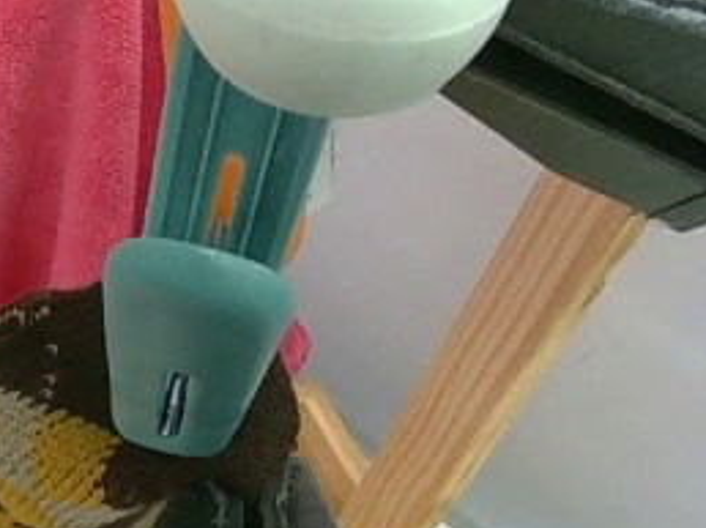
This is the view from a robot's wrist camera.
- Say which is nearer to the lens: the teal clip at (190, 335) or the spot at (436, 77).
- The spot at (436, 77)
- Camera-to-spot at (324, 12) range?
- 72mm
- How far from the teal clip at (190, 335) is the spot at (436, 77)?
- 51mm
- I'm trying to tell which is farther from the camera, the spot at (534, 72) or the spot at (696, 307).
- The spot at (696, 307)
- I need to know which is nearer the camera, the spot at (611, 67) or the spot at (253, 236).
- The spot at (253, 236)
